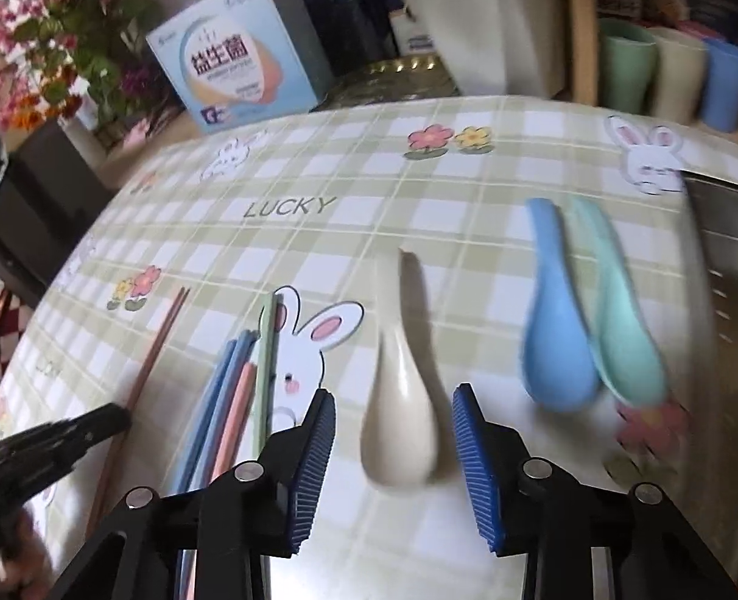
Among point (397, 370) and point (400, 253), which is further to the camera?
point (400, 253)

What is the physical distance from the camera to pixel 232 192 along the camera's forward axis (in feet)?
1.19

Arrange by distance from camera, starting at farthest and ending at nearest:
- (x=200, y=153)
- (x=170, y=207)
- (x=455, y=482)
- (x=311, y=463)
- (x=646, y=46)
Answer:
(x=200, y=153) → (x=170, y=207) → (x=646, y=46) → (x=455, y=482) → (x=311, y=463)

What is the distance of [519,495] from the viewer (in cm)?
7.0

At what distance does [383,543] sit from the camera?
5.62 inches

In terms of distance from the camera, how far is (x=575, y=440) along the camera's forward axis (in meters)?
0.14

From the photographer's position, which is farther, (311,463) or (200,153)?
(200,153)

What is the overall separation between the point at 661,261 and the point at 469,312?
0.421 feet

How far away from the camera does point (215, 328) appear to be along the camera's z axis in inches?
9.97

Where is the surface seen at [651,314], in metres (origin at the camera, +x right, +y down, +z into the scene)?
(0.153, 0.007, 0.163)

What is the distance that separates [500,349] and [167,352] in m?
0.23

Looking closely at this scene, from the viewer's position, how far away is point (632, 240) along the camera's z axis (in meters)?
0.19

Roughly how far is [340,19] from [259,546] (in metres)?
0.64

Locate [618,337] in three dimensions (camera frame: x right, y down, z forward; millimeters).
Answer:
(121, 18, 153)

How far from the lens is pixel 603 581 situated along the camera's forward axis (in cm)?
10.1

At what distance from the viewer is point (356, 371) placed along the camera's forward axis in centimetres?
20.0

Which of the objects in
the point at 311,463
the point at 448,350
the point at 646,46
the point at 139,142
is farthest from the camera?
the point at 139,142

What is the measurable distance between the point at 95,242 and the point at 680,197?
2.241 feet

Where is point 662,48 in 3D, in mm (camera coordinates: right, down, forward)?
(281, -252, 219)

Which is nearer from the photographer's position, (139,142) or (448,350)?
(448,350)

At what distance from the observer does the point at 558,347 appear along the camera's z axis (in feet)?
0.53

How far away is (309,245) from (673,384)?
25.0 centimetres

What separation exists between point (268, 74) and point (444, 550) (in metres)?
0.58
